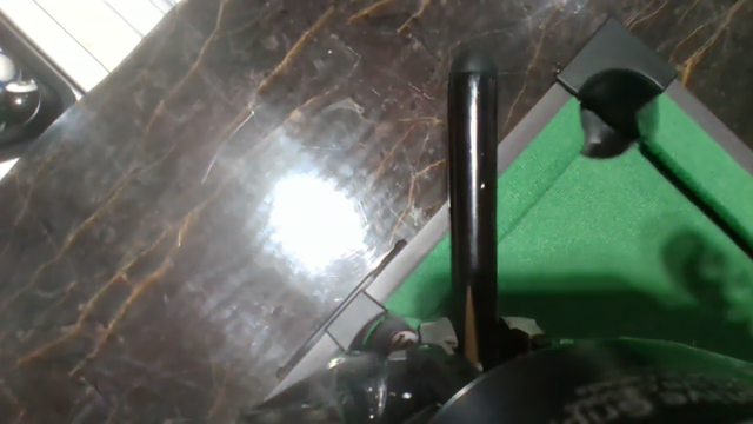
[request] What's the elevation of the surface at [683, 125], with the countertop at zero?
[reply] approximately 7.4 centimetres
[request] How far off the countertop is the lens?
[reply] approximately 29.4 centimetres
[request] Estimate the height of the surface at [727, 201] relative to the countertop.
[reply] approximately 7.2 centimetres
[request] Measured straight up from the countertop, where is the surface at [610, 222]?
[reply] approximately 5.8 centimetres
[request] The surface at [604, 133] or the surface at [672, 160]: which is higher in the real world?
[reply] the surface at [672, 160]
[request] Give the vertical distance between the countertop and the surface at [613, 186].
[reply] approximately 5.8 centimetres
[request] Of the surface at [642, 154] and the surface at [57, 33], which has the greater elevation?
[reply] the surface at [642, 154]
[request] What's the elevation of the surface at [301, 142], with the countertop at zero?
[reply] approximately 0.0 centimetres
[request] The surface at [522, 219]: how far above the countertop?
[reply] approximately 6.0 centimetres
